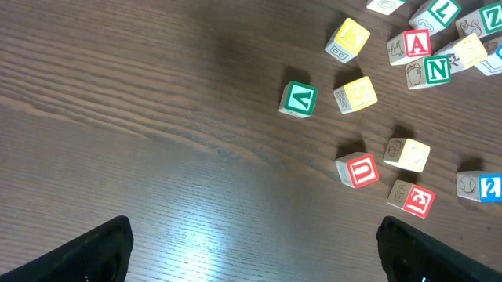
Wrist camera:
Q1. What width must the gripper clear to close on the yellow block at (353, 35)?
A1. I'd say 3.0 centimeters.

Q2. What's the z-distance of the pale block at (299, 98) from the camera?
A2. I'd say 26.1 centimeters.

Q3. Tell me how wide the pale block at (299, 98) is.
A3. It's about 3.4 centimeters across.

